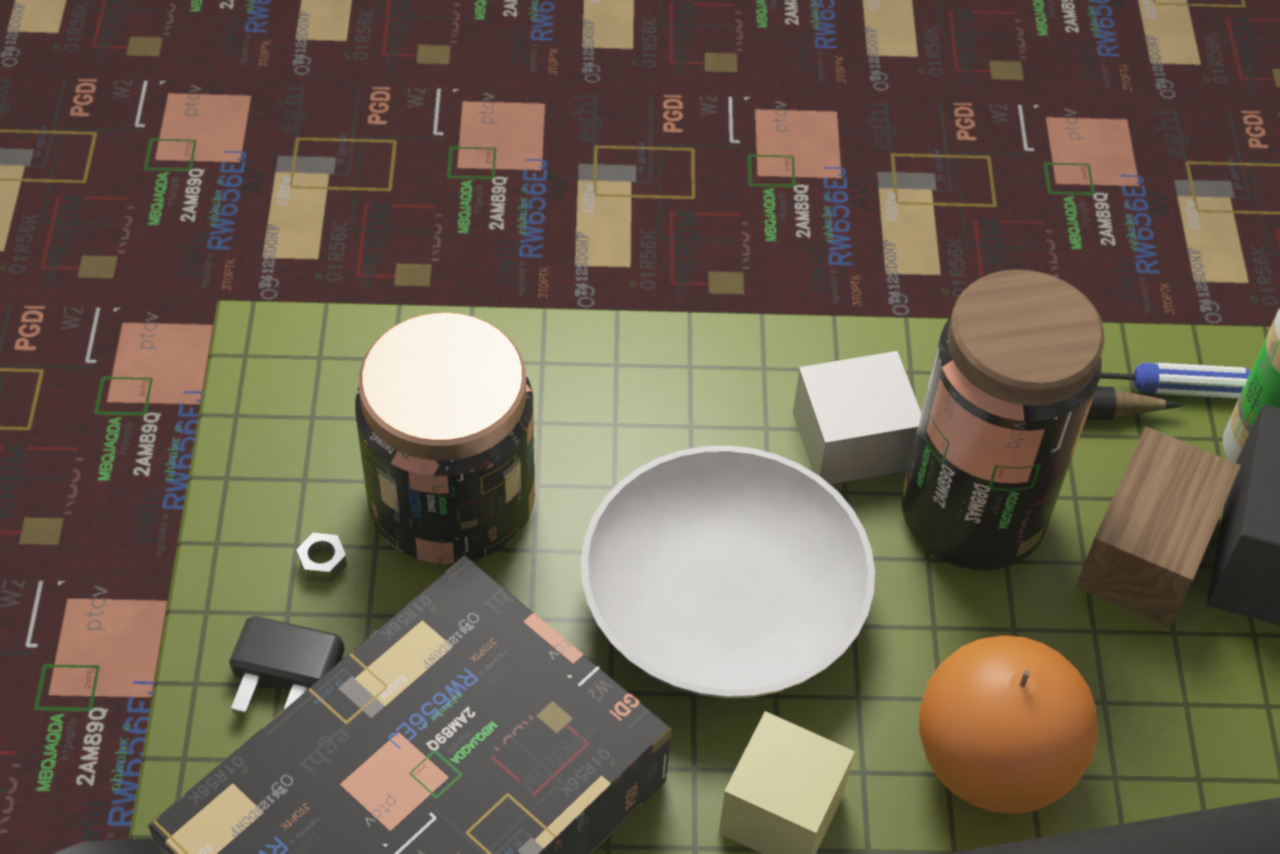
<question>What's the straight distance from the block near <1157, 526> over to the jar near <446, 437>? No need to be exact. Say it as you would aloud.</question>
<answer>thirty-two centimetres</answer>
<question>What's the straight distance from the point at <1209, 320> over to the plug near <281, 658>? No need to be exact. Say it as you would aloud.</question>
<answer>one hundred thirty-three centimetres</answer>
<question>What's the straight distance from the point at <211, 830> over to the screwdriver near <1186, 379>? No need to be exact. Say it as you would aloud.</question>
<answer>fifty-one centimetres</answer>
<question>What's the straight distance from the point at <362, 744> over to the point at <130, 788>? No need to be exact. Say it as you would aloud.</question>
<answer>ninety centimetres</answer>
